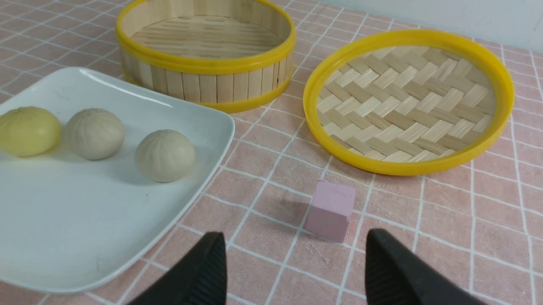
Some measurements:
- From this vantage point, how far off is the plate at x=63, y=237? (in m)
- approx. 0.307 meters
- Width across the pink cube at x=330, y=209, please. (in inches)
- approx. 1.3 inches
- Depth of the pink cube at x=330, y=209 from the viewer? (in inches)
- approx. 12.3 inches
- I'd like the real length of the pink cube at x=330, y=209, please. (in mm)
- approx. 49 millimeters
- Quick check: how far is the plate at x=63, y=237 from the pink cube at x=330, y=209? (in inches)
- approx. 8.4 inches
